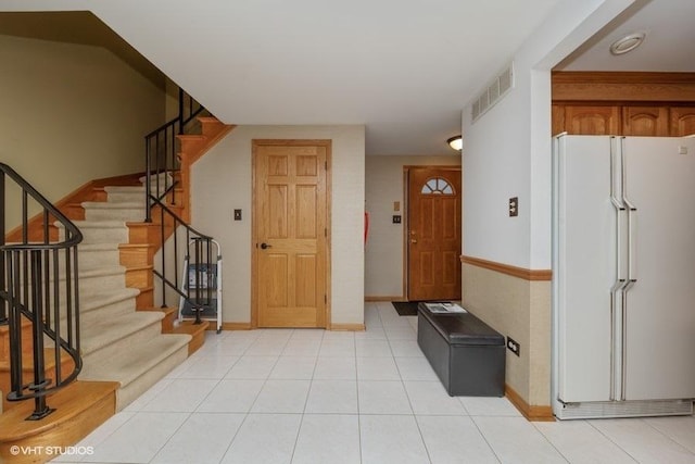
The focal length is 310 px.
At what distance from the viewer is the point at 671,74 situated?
7.47ft

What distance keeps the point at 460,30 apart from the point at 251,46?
134 cm

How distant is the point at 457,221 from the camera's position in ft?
16.9

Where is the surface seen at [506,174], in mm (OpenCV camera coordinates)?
(1158, -419, 2289)

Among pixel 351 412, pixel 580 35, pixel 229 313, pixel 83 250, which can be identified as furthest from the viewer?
pixel 229 313

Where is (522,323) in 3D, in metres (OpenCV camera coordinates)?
(1.15, 0.60, 2.05)

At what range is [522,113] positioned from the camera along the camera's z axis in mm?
2062

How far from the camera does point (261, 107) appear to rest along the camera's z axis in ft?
10.3

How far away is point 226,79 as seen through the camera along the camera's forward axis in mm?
2555

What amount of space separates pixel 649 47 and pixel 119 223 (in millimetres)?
4401

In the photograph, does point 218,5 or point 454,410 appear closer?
point 218,5

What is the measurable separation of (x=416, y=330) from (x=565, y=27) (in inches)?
121

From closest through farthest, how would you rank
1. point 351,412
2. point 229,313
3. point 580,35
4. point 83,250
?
point 580,35 → point 351,412 → point 83,250 → point 229,313

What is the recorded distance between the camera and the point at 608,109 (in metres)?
2.34

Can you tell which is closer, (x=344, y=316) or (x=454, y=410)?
(x=454, y=410)

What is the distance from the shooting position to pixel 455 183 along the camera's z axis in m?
5.16

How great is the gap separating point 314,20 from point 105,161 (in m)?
3.43

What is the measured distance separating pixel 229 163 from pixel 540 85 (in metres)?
3.10

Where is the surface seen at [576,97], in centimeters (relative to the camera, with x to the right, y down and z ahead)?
(168, -99, 230)

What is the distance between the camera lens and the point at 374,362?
2.83 m

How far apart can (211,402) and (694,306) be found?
124 inches

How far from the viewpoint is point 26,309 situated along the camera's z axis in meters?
1.73
